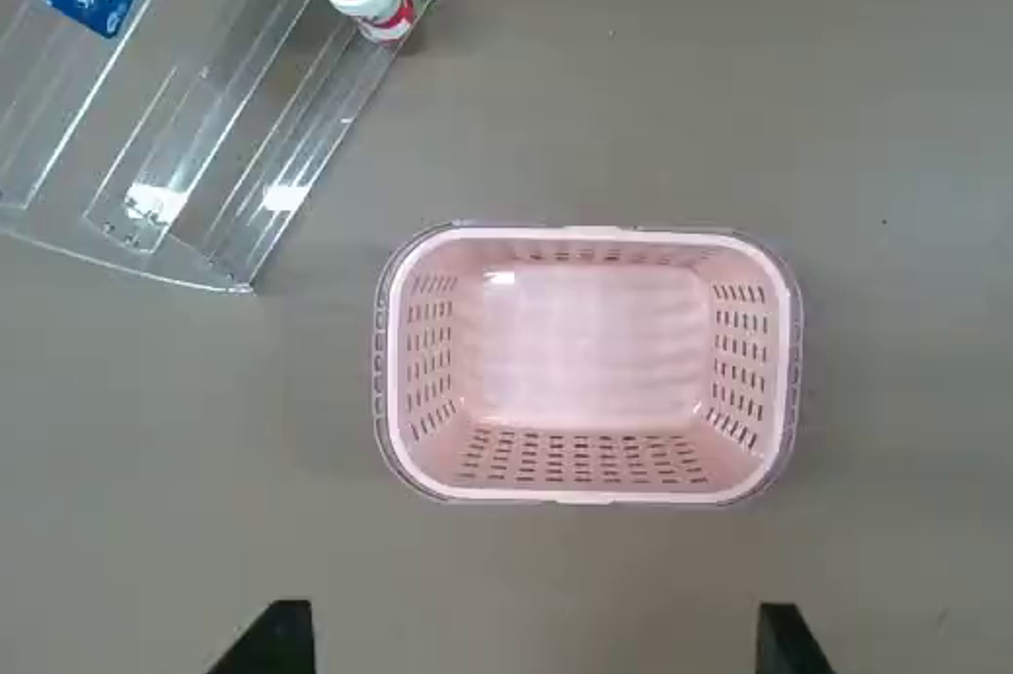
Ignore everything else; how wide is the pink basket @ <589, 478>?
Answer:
roughly 7.8 in
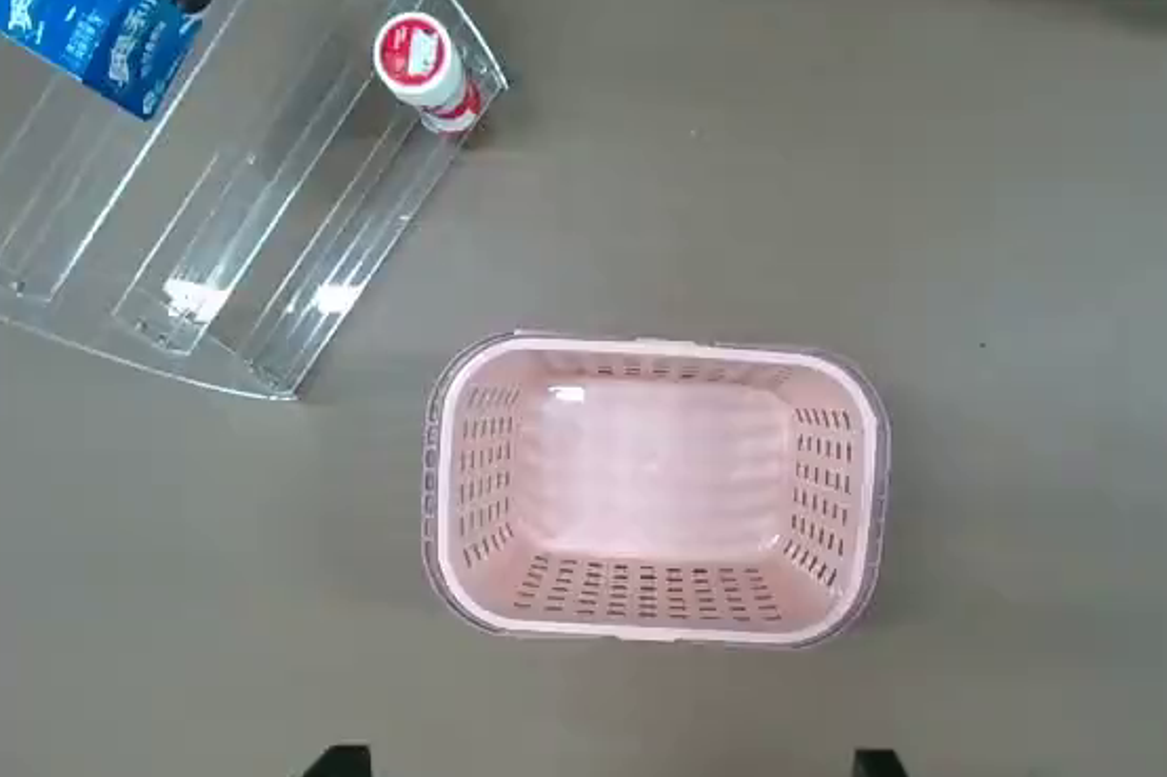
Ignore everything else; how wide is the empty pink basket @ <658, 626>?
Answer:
roughly 7.8 in
